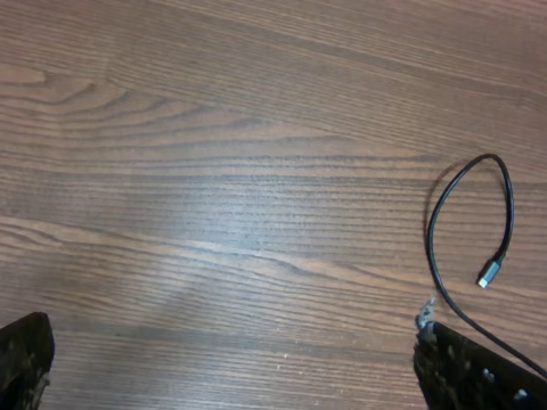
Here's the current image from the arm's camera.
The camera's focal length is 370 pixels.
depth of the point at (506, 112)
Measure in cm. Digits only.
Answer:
42.8
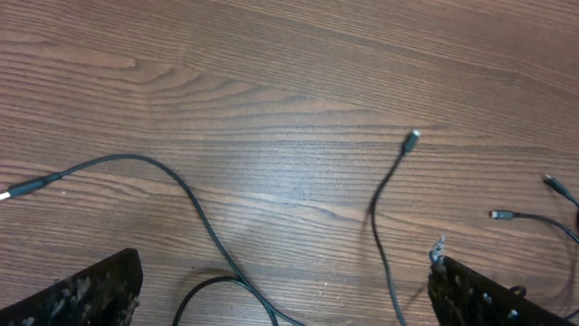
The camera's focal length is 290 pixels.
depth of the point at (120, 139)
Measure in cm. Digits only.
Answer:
29.2
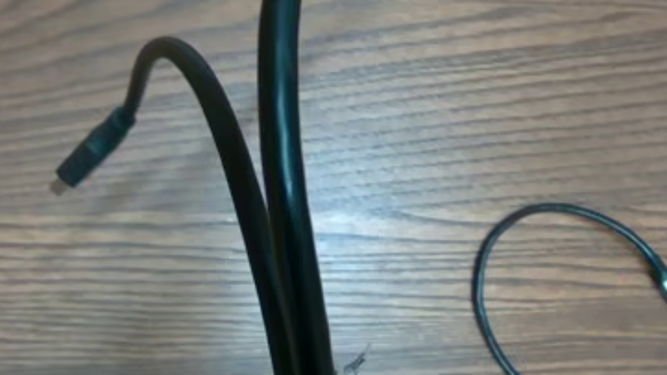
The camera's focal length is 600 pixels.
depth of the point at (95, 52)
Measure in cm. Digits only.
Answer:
30.8
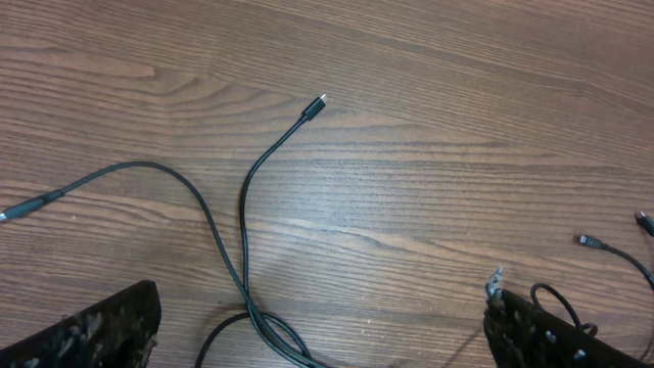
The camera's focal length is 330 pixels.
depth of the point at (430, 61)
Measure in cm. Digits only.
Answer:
37.1
